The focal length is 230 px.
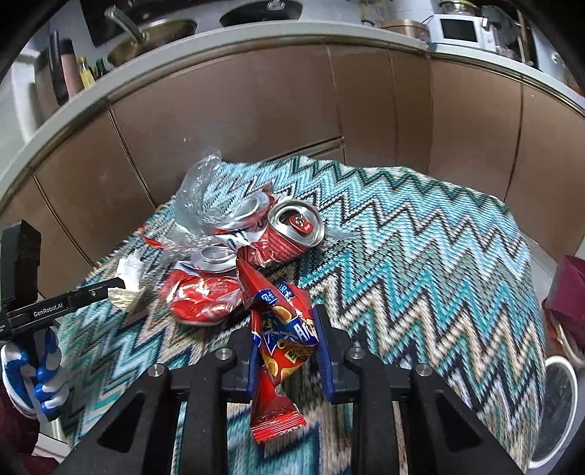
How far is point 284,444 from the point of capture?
0.11 m

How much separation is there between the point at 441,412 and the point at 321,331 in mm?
62

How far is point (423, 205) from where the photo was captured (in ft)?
0.81

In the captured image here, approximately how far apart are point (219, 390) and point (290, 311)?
52 mm

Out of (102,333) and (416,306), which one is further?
(102,333)

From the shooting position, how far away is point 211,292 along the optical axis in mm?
190

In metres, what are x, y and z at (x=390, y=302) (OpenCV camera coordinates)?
(0.085, 0.040, 0.173)

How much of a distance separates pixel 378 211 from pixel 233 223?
0.562 ft

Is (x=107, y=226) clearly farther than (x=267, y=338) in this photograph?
Yes

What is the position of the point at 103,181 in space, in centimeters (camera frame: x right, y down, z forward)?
(-42.8, -16.9, 36.7)

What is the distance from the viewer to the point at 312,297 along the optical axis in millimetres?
194

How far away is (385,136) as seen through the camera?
2.318 ft

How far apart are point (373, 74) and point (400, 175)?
1.771ft

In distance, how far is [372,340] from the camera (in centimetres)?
15.4

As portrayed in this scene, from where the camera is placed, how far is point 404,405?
0.06 meters

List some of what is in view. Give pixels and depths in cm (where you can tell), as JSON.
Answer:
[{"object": "clear plastic bag", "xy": [197, 197]}, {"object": "dark red bin", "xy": [567, 292]}, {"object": "red snack wrapper", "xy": [282, 336], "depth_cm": 10.4}, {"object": "round white container", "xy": [556, 398]}]

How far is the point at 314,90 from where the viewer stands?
49.2 centimetres
